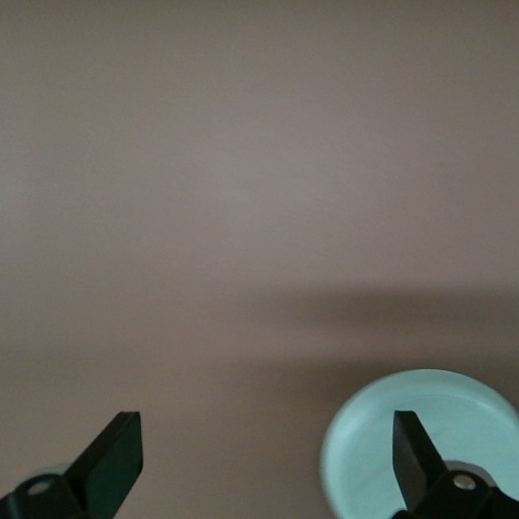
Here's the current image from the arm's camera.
1. Compute the distance along the gripper's forward axis from the finger tips to the green plate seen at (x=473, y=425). I need it in meters. Tell me briefly.
The green plate is 0.162 m ahead.
2. Please give the horizontal and the vertical move that line up the jaws with the green plate. I need it in meters. Tell me briefly.
Approximately 0.150 m right and 0.083 m down.
